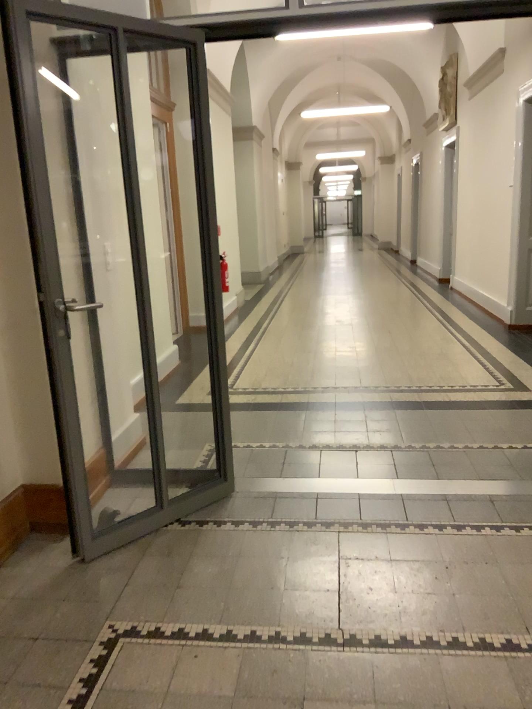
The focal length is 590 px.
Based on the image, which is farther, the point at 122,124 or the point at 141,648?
the point at 122,124

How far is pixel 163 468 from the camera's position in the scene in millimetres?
3055

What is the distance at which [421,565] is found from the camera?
2271mm

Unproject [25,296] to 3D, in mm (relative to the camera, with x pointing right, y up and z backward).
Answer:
(-1004, 211, -2486)

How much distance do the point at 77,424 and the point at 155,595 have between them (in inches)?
27.4

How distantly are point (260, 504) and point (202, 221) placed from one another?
4.38 feet

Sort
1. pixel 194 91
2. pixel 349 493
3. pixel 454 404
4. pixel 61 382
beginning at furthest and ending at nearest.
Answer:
pixel 454 404 → pixel 349 493 → pixel 194 91 → pixel 61 382

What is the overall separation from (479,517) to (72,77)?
291cm

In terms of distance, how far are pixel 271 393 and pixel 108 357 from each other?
1635 mm

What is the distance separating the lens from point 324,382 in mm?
4715

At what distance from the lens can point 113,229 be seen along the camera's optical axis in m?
3.28

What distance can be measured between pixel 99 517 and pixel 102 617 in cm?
49

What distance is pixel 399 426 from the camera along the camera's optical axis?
375 centimetres

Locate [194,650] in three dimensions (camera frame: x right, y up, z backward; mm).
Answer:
(-225, -965, -1884)

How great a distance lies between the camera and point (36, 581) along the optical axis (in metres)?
2.27

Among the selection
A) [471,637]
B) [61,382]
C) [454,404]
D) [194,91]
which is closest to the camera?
[471,637]

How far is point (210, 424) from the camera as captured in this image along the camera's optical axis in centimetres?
374

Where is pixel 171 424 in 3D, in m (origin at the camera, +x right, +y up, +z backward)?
(-0.62, -0.51, -3.93)

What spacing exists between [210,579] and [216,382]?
93cm

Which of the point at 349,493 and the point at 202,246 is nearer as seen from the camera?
the point at 202,246

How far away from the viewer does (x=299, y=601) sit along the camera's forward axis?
2.09 metres

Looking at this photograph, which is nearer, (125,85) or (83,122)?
(125,85)

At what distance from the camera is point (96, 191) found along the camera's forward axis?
3.11m
